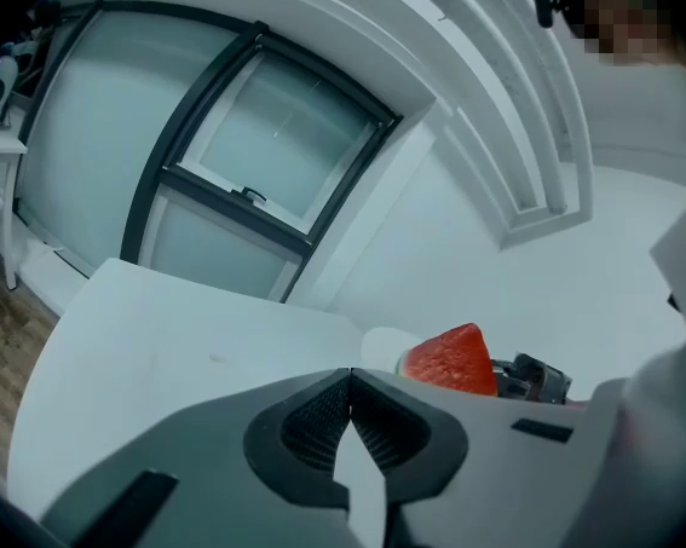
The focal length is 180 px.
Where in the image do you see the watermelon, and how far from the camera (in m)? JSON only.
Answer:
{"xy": [454, 359], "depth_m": 0.124}

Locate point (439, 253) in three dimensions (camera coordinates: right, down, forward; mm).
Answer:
(507, -109, 886)

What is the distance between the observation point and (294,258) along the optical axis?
100.0cm

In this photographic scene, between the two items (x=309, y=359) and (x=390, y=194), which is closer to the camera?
(x=309, y=359)

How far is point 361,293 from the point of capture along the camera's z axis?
82.1 centimetres

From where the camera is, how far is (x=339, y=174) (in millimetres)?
905

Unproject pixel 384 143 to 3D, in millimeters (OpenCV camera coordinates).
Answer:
(206, -669, 805)

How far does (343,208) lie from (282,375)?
0.727 m

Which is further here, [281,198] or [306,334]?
[281,198]

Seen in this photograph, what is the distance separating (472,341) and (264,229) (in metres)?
0.919

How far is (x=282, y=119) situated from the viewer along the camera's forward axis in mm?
725

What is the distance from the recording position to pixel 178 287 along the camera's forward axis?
34.4cm

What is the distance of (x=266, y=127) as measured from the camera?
72.2 cm

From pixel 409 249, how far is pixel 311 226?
0.518 m

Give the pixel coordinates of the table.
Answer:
(176, 328)

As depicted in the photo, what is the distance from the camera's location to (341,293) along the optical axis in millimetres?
790

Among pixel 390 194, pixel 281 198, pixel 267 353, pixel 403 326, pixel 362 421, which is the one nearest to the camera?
pixel 362 421

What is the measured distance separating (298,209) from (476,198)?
0.989 m

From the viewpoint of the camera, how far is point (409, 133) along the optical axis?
618 millimetres
